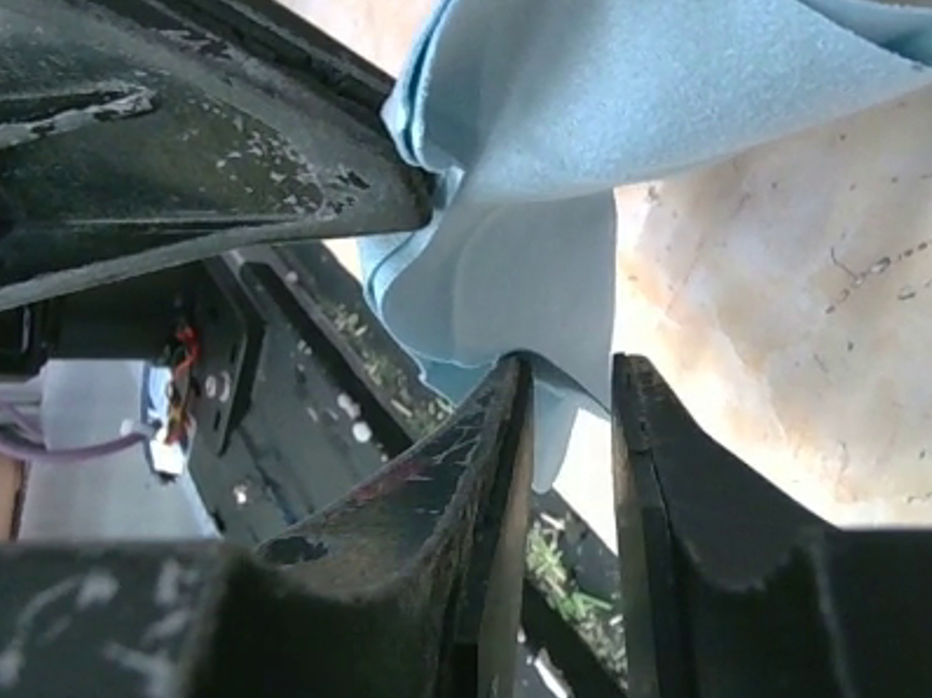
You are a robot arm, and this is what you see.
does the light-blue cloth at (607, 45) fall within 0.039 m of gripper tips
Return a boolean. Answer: false
